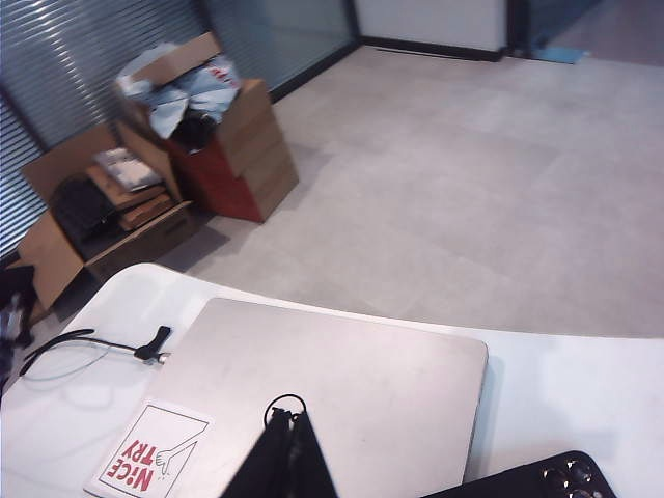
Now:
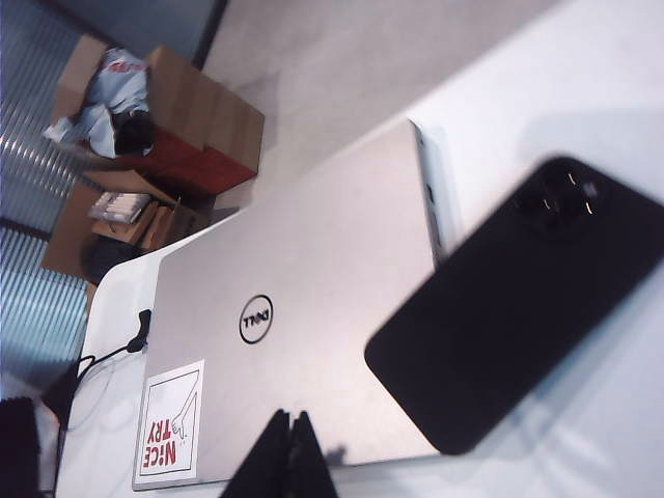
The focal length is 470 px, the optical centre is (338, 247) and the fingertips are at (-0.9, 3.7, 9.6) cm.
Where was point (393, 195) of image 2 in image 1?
[450, 395]
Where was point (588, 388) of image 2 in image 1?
out of view
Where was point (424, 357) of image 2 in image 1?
out of view
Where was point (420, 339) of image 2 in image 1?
out of view
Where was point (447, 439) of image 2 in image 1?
out of view
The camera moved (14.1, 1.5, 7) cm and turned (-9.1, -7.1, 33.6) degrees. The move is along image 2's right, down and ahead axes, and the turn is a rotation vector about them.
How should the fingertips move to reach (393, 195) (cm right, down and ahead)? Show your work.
Same point in image 1: (450, 395)
Lens distortion: small
Corrected for the turn = (450, 395) rotated by (9.1, 7.1, -33.6) degrees = (551, 221)
Shift in x = 551 - 393 = 158 px
Pixels from centre = 551 - 338 = 213 px
Depth = (focal length * move right - pixels from centre * move ahead) / shift = (470 * 14.1 - 213 * 7) / 158 = (6627 - 1491) / 158 = 5136 / 158 = 32.5 cm
Right of the camera = (x - centre x) * depth / focal length = (393 - 338) * 32.5 / 470 = 3.8 cm
Down from the camera = (y - centre y) * depth / focal length = (195 - 247) * 32.5 / 470 = -3.6 cm
From the fingertips = (right, down, depth) - fingertips = (3.8, -3.6, 32.5) - (-0.9, 3.7, 9.6) = (4.7, -7.3, 22.9) cm
Between the fingers? no
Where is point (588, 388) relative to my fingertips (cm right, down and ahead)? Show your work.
Same point in image 1: out of view, so can't triangulate
Estimated depth ≈ 22.6 cm
Right of the camera = (x - centre x) * depth / focal length = (588 - 338) * 22.6 / 470 = 12.0 cm
Down from the camera = (y - centre y) * depth / focal length = (388 - 247) * 22.6 / 470 = 6.8 cm
From the fingertips = (right, down, depth) - fingertips = (12.0, 6.8, 22.6) - (-0.9, 3.7, 9.6) = (12.9, 3.1, 13.0) cm
Between the fingers? no
